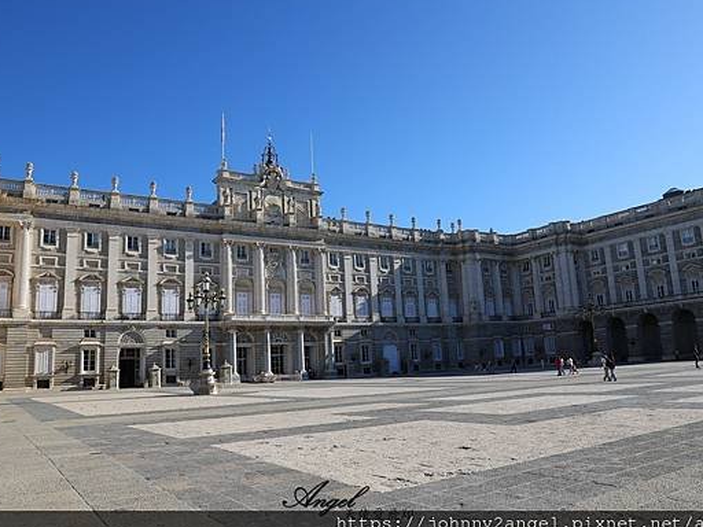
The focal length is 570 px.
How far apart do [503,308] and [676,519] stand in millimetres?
67115

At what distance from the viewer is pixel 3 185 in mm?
44812

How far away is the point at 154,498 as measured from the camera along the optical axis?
6.27 meters

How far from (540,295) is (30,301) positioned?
53673 millimetres

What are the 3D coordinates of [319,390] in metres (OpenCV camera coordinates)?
(-1.75, 6.88, 31.03)

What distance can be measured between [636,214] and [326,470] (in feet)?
205

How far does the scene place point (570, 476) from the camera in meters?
6.71

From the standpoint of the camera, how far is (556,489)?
6.17m

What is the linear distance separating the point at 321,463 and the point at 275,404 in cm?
1337

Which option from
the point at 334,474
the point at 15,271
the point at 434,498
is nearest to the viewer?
the point at 434,498

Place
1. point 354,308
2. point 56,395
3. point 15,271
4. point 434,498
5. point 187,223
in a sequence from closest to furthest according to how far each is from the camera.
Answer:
point 434,498, point 56,395, point 15,271, point 187,223, point 354,308

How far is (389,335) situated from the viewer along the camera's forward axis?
6309cm

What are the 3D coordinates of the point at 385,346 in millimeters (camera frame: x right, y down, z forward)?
(3660, 9053, 62467)

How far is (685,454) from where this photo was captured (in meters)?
7.70

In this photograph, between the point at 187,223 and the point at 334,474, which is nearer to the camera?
the point at 334,474

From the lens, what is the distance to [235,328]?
5241cm

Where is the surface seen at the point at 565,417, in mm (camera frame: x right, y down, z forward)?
(4641, 3359, 12499)

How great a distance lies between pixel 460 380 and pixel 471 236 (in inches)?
1429

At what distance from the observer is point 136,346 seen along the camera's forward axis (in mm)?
48488

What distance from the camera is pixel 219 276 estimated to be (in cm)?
5338

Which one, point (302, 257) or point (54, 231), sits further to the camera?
point (302, 257)

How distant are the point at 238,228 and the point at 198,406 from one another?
35027 millimetres

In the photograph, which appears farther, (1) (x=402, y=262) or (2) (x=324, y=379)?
(1) (x=402, y=262)
